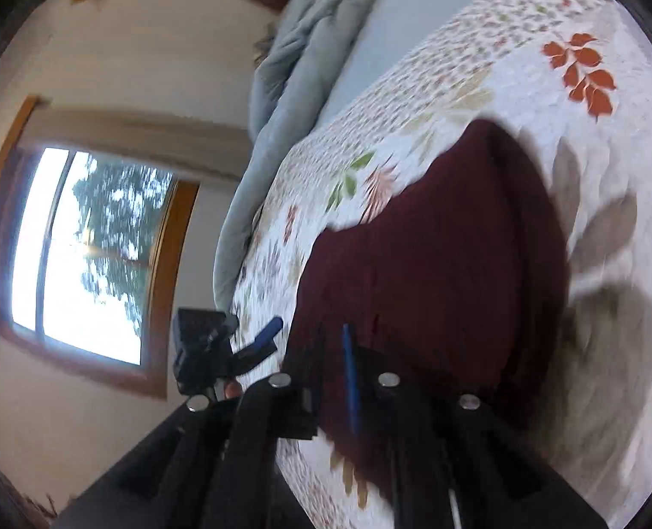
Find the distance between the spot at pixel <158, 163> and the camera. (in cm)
125.4 cm.
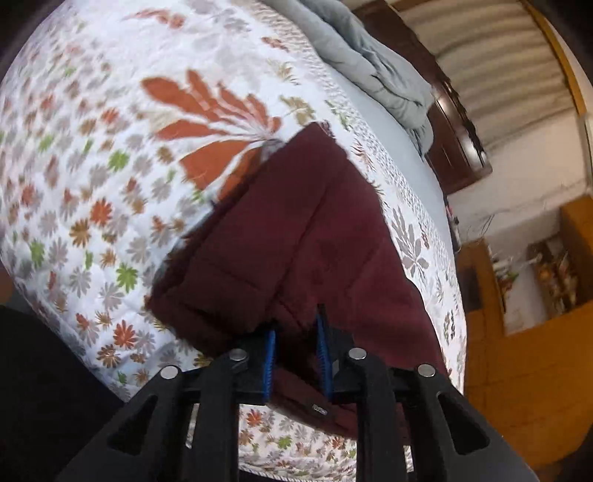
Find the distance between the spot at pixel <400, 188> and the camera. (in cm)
56.6 cm.
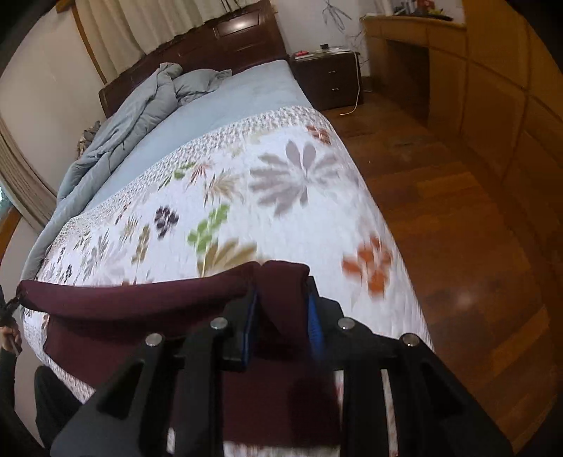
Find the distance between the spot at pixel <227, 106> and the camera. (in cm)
78.9 cm.
